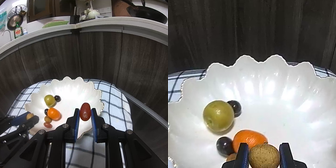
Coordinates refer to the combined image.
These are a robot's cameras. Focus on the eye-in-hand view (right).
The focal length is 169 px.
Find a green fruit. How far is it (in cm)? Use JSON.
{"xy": [218, 116], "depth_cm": 23.9}
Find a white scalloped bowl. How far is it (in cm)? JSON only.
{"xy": [293, 94], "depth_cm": 31.4}
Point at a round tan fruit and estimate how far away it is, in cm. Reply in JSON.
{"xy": [265, 158], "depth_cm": 10.4}
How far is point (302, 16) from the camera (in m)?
0.43
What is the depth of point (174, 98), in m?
0.33
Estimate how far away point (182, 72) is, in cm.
40.0
